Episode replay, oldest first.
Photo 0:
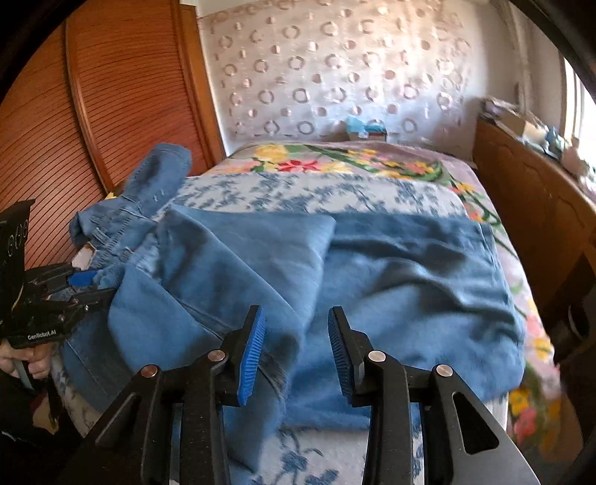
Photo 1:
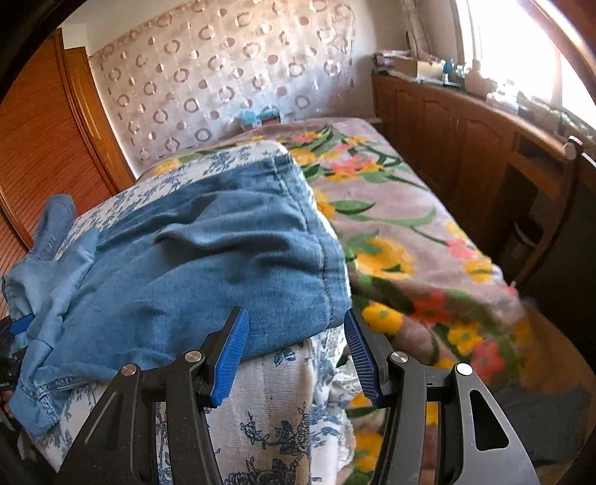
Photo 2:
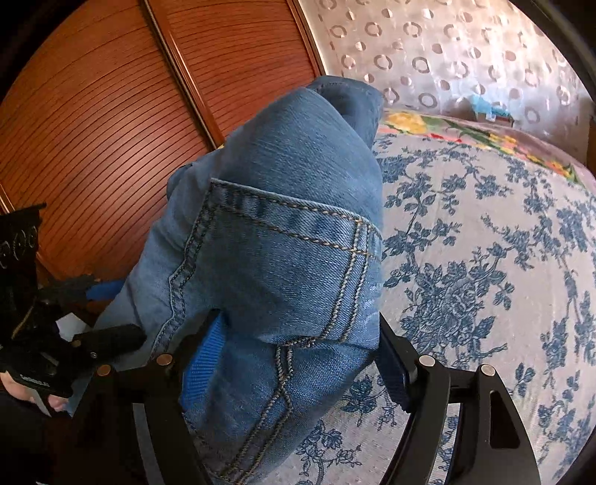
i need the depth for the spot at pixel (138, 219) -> 58 cm
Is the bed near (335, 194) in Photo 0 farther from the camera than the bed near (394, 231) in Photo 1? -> nope
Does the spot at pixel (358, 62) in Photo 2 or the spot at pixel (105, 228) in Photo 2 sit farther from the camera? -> the spot at pixel (358, 62) in Photo 2
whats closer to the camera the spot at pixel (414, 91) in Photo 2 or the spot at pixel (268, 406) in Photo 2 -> the spot at pixel (268, 406) in Photo 2
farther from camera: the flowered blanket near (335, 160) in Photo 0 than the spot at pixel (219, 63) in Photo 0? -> nope
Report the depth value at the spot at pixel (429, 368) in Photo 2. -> 7 cm
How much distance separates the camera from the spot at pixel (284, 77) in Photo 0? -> 170 cm
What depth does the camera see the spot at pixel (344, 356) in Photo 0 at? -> 8 cm
